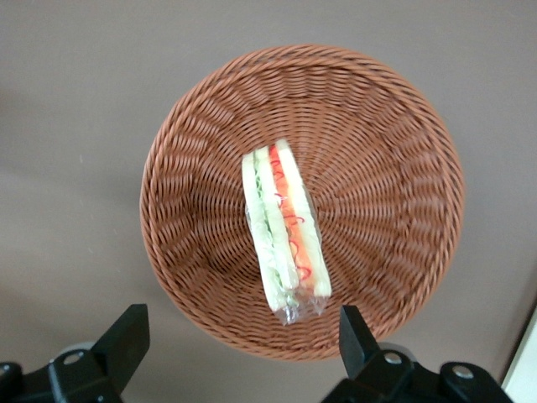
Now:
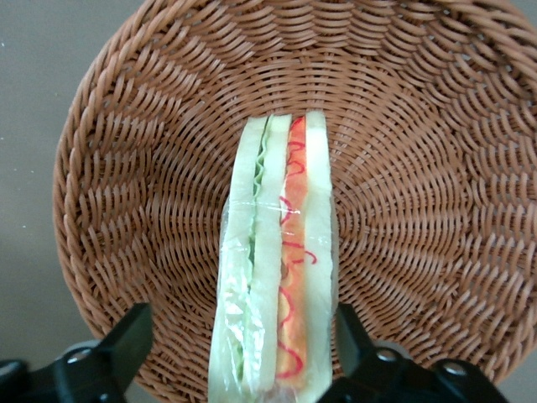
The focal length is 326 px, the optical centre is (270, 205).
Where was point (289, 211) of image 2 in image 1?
[282, 199]
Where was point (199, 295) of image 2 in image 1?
[245, 278]
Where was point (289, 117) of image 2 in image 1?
[266, 147]
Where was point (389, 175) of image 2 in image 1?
[339, 162]
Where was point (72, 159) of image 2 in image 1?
[150, 211]
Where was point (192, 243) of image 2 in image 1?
[230, 244]
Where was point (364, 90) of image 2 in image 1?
[306, 116]
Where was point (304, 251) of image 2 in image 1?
[296, 217]
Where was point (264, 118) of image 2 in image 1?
[252, 153]
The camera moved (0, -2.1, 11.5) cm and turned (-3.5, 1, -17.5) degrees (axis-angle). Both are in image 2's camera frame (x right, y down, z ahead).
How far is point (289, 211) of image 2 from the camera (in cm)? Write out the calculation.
In image 1: (282, 199)
Lens distortion: small
With the camera's turn undone = (282, 199) rotated by (3.5, -1, 17.5) degrees = (281, 182)
Shift in y = 182 - 211 = -29 px
Pixels from centre = 182 - 205 = -23 px
Depth = (focal length * move down - pixels from centre * move ahead) / shift = (326 * (-2.1) - (-23) * 11.5) / (-29) = (-684.6 - (-264.5)) / (-29) = -420.1 / (-29) = 14.5 cm
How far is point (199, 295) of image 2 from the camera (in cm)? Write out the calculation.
In image 1: (245, 278)
Lens distortion: small
With the camera's turn undone = (245, 278) rotated by (3.5, -1, 17.5) degrees = (222, 246)
Shift in y = 246 - 295 = -49 px
Pixels from centre = 246 - 205 = 41 px
Depth = (focal length * move down - pixels from centre * move ahead) / shift = (326 * (-2.1) - 41 * 11.5) / (-49) = (-684.6 - 471.5) / (-49) = -1156.1 / (-49) = 23.6 cm
